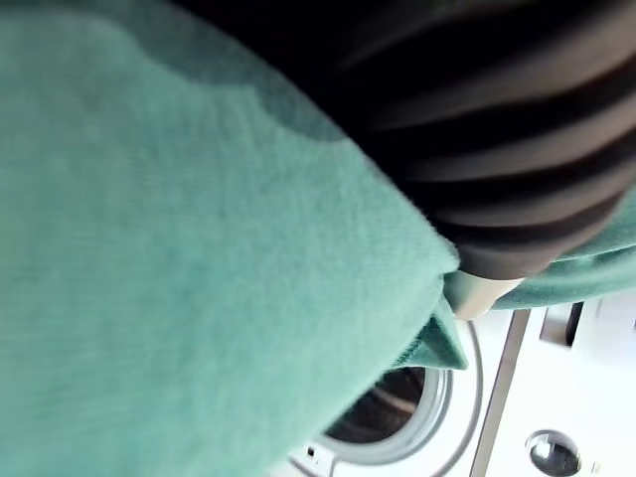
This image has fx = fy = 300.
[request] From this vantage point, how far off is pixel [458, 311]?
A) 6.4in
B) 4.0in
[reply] B) 4.0in
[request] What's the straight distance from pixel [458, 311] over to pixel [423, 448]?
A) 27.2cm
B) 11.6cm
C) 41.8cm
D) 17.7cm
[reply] C) 41.8cm
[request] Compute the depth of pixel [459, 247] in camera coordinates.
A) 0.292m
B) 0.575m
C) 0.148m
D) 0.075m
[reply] D) 0.075m
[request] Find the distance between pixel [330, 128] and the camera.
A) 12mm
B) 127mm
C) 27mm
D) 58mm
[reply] D) 58mm
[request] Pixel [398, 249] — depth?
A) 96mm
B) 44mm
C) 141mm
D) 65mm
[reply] D) 65mm
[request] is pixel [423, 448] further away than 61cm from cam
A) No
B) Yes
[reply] A) No
